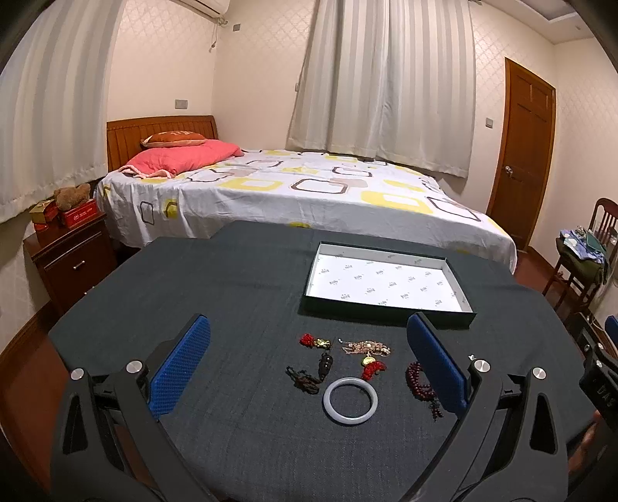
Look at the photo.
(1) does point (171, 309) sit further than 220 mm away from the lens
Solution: yes
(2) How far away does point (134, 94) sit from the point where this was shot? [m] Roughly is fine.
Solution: 1.06 m
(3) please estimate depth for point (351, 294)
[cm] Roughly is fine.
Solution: 45 cm
